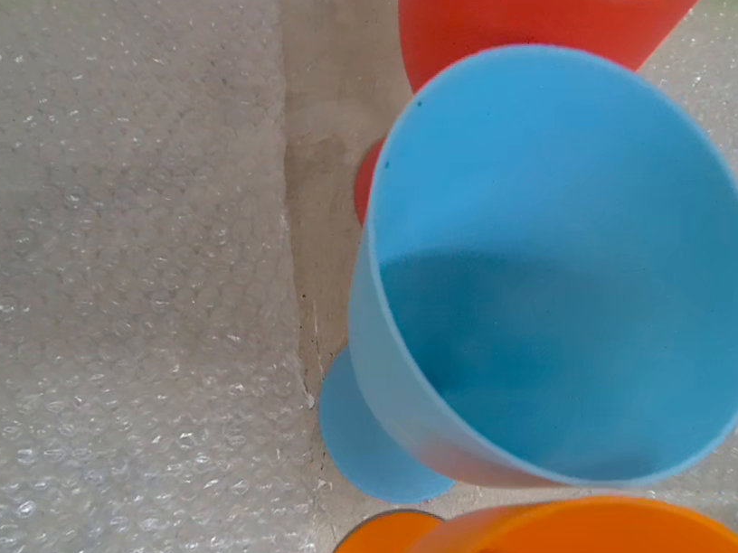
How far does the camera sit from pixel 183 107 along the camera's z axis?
303 mm

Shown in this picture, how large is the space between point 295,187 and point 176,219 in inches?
2.22

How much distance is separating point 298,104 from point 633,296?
0.686ft

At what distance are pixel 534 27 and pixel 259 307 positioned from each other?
16.4 centimetres

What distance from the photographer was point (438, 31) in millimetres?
174

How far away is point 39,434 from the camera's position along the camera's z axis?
9.51 inches

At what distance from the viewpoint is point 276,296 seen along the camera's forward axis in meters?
0.275

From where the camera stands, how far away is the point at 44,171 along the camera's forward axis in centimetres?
28.1

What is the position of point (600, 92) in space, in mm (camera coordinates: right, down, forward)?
(51, -37, 136)

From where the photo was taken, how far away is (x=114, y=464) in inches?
9.50

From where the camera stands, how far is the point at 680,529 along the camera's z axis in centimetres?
10.1

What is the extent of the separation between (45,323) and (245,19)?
0.172m

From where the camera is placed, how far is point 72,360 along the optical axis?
0.254 m

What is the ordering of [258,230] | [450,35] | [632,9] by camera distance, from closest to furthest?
[632,9] → [450,35] → [258,230]

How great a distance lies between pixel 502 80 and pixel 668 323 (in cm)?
6.4

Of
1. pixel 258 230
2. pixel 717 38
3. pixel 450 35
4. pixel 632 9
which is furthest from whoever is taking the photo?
pixel 717 38

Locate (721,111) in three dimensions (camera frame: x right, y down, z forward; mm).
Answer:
(205, -88, 359)

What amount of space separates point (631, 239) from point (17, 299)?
0.782 feet

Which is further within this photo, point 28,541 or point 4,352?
point 4,352

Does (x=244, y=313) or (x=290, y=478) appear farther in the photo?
(x=244, y=313)

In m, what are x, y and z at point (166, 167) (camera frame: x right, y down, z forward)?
(-0.093, -0.046, 0.291)

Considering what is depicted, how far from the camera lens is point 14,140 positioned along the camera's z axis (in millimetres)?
285
